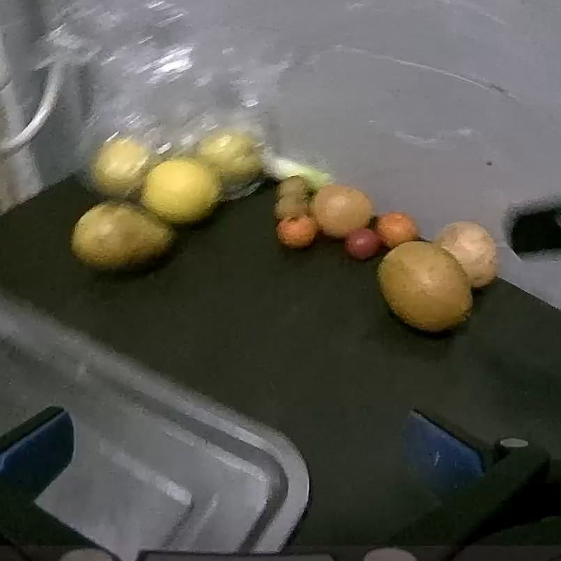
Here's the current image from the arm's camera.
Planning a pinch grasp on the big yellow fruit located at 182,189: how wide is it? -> roughly 69 millimetres
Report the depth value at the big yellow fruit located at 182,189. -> roughly 426 millimetres
